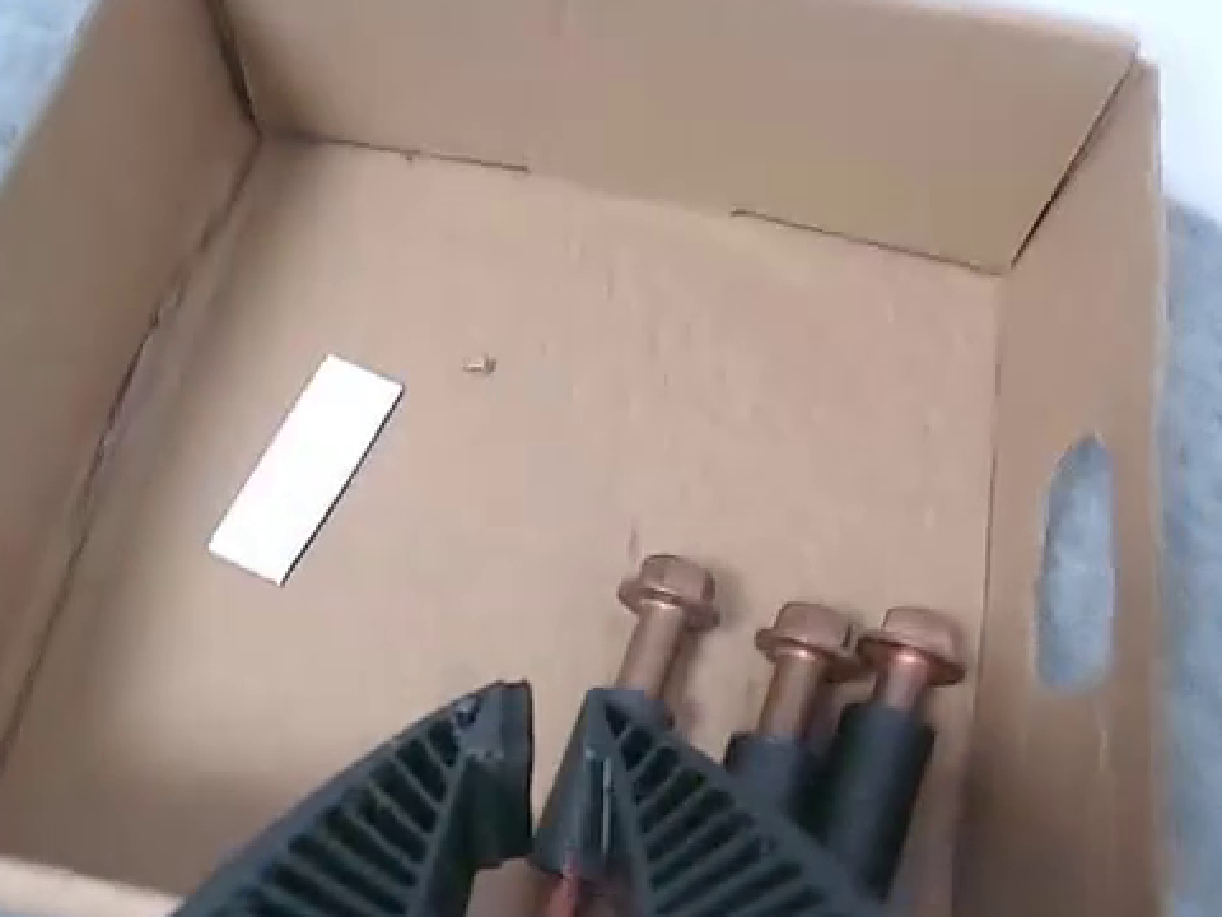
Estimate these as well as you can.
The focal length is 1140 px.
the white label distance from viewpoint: 24.0 cm
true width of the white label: 1.9 cm
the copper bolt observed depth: 22.4 cm
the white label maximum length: 5.1 cm
